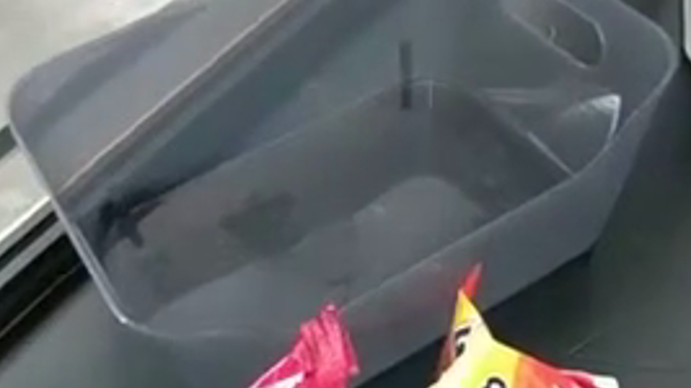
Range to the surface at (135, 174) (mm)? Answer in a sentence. I'd estimate 340 millimetres.
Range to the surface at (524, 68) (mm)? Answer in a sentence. I'd estimate 344 millimetres.
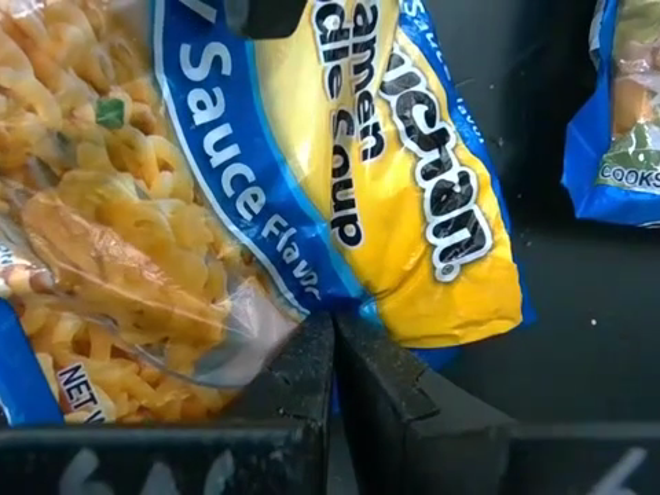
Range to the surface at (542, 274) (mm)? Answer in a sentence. I'd estimate 125 millimetres.
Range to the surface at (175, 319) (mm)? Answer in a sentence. I'd estimate 73 millimetres.
